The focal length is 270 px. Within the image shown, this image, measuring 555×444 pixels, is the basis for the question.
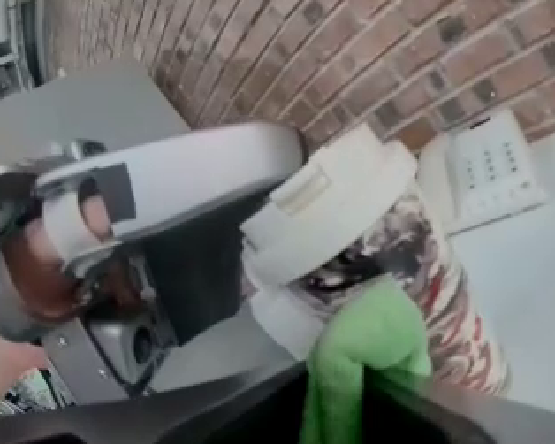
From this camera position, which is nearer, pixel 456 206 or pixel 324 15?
pixel 456 206

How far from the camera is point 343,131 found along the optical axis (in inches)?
20.85

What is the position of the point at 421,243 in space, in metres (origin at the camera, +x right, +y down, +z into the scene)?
(0.054, 0.008, 0.090)

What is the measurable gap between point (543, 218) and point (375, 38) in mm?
384

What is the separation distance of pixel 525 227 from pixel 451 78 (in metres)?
0.281

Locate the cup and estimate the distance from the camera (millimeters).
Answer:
[377,243], 86 millimeters

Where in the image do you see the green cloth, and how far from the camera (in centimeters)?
(340, 443), 8.4 centimeters

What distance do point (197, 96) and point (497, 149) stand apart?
0.734 meters

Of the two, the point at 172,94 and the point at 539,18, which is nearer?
the point at 539,18

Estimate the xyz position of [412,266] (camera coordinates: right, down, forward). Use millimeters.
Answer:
(50, 17, 89)

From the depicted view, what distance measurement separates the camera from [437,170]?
0.326m

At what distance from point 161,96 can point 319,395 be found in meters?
0.800

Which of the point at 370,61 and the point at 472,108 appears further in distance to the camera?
the point at 370,61

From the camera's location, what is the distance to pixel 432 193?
0.312 m

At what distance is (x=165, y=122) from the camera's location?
26.65 inches

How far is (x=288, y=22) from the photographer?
45.6cm

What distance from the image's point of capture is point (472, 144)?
327 mm

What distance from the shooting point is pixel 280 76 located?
0.542 meters

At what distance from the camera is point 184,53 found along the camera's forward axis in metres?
0.660
